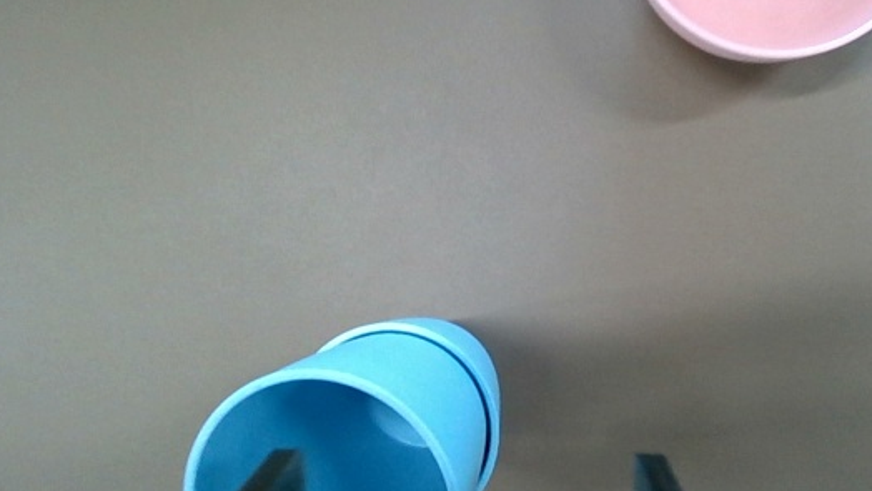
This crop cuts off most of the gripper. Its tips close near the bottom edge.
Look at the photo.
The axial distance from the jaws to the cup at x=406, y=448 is 4.1 in.
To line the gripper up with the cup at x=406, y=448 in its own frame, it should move 1.4 in left and 1.6 in down.
